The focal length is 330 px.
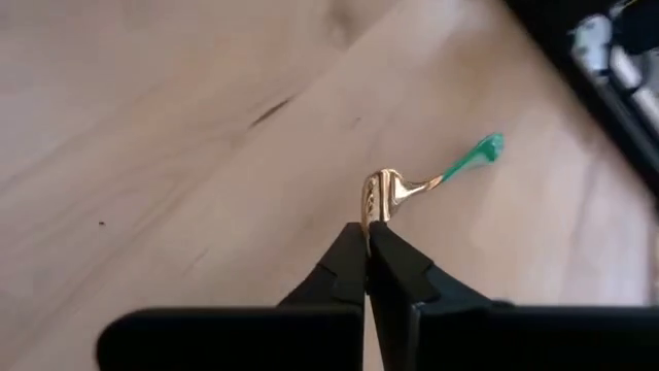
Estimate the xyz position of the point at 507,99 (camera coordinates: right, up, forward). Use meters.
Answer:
(0.156, 0.075, 0.290)

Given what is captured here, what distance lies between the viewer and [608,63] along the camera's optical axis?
0.344 metres

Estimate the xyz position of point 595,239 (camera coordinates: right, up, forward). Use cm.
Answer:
(24.2, -4.9, 29.8)

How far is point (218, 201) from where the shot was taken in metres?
0.149

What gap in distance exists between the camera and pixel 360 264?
7.5 cm

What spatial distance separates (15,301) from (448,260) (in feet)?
0.664

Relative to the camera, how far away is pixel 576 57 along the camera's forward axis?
1.106 ft

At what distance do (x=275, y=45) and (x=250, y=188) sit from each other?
8.5cm

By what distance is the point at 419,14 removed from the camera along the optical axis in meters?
0.261

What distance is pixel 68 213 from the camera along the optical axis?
0.399ft

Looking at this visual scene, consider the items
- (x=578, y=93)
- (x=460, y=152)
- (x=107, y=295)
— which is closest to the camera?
(x=107, y=295)

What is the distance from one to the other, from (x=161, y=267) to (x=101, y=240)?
0.024m

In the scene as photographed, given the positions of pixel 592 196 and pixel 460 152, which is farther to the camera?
pixel 592 196

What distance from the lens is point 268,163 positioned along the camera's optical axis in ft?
0.542

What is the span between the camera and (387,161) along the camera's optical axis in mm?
204

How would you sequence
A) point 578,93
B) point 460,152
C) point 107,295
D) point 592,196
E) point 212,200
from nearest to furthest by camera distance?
point 107,295, point 212,200, point 460,152, point 592,196, point 578,93

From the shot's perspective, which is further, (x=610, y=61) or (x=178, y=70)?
(x=610, y=61)

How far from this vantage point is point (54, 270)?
11.6 cm

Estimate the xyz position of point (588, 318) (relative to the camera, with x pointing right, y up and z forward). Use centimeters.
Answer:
(2.7, -1.4, 3.4)

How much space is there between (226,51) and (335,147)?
7.6 centimetres

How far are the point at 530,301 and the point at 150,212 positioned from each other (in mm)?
247

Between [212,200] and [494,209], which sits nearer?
[212,200]

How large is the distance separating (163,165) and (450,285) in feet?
0.411
